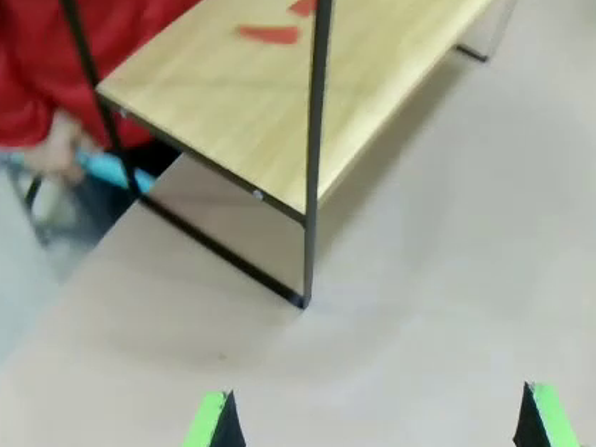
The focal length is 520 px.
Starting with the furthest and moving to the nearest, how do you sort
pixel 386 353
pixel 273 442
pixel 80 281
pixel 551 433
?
pixel 80 281
pixel 386 353
pixel 273 442
pixel 551 433

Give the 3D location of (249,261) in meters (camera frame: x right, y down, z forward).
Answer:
(-0.045, 0.035, 0.479)

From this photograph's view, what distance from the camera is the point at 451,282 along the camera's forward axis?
0.468m

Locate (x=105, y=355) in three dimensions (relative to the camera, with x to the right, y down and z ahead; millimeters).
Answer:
(-175, 115, 434)

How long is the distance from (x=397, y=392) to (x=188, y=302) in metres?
0.201

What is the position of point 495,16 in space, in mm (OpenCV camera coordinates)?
(275, -301, 663)

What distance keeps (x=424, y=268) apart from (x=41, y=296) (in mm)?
1285

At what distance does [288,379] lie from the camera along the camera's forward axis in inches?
16.72

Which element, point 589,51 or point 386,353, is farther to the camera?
point 589,51

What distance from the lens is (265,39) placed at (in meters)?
0.393

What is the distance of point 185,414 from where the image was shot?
0.409 m

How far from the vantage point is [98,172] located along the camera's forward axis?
2.421 feet

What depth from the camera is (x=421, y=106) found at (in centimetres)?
57.4

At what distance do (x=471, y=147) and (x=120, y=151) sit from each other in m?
0.365

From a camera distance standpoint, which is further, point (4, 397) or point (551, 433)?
point (4, 397)

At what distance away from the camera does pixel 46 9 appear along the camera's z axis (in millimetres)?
505

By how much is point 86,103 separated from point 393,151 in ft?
1.285

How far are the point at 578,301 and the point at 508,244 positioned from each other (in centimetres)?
9.3

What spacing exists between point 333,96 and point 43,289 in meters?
1.336

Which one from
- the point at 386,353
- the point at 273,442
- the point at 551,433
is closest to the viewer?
the point at 551,433

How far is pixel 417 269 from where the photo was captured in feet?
1.558

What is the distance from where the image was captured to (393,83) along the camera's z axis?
0.370 m

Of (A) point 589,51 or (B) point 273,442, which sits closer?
(B) point 273,442
